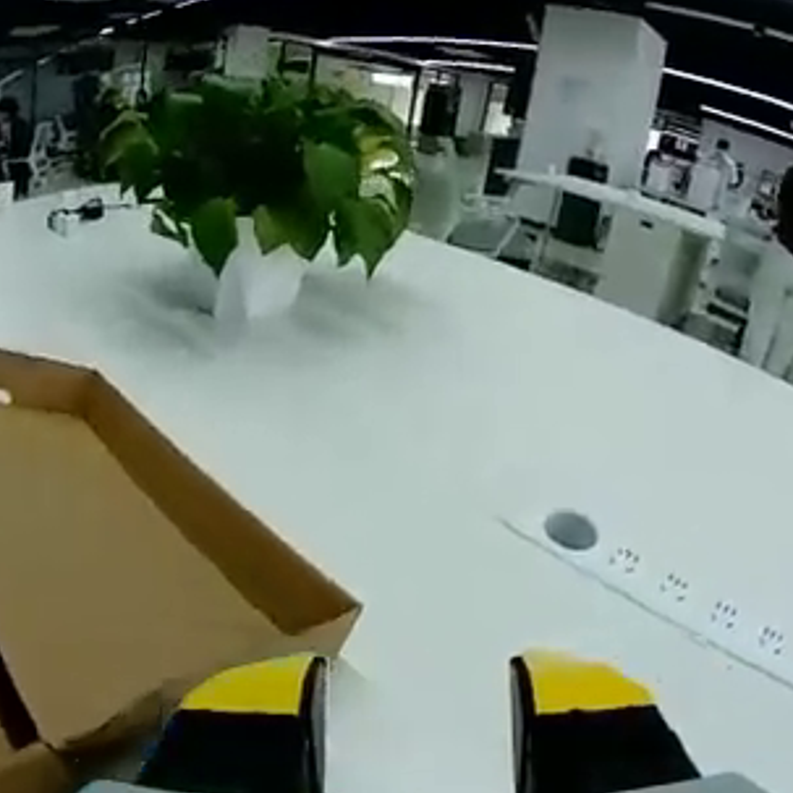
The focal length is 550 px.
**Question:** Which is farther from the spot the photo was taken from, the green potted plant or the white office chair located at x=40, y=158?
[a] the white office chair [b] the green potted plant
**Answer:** a

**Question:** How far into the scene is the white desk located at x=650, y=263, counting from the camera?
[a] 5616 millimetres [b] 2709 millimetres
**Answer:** b

